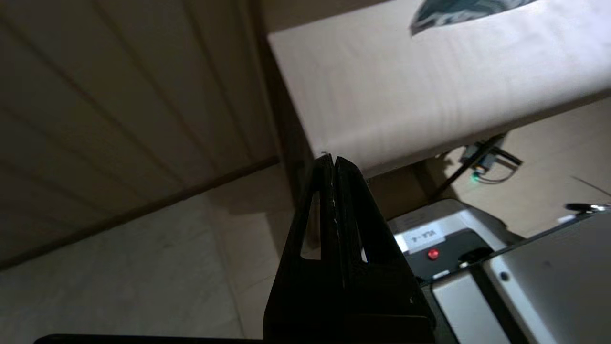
Is the camera more than 170 cm away from the spot at x=262, y=263?
No
The spot at x=322, y=13 is how far from the camera?
41.7 cm
Camera-to-spot at x=416, y=21 range?
40.3 cm
Roughly how far is the spot at x=416, y=21 from the spot at x=322, y=13 in the actual scene?
12.4 cm
Depth of the spot at x=156, y=292 from the viewer?
110.6 cm
Work out how far the spot at x=588, y=115 is from the camera's viewpoint.
120.3 cm
